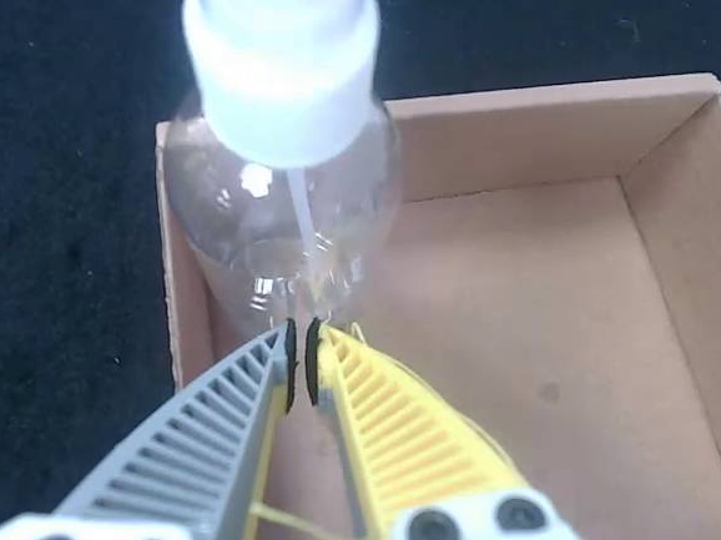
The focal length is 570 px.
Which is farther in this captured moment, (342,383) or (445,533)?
(342,383)

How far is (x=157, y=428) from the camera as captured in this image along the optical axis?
3.69 inches

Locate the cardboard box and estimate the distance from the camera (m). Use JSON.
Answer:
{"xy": [535, 346], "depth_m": 0.193}

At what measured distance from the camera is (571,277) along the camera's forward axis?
202 millimetres

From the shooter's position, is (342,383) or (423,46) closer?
(342,383)

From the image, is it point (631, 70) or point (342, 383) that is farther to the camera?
point (631, 70)

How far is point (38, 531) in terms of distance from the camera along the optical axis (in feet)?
0.230

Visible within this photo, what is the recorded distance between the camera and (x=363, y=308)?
0.192m

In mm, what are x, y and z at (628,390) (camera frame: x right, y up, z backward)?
(89, -40, -191)

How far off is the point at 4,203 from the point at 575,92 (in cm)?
18.4

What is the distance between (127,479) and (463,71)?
0.199 metres

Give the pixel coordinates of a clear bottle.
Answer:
[287,208]

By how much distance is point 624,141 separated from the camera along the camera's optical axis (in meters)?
0.188

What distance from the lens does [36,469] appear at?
0.163 m

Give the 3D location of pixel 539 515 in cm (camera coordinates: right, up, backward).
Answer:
(2.4, -3.3, -7.7)

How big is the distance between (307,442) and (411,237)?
7.8cm

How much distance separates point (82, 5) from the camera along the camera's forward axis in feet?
0.723

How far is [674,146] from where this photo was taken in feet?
0.613

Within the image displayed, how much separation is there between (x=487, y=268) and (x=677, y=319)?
0.068 meters
